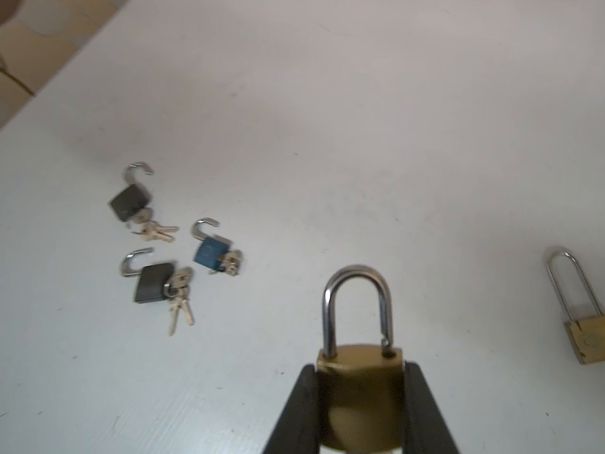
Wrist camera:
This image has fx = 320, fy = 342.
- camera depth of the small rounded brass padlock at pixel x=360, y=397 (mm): 79
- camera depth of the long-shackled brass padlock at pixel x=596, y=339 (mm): 188
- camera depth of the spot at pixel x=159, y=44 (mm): 499
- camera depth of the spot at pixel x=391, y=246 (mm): 272
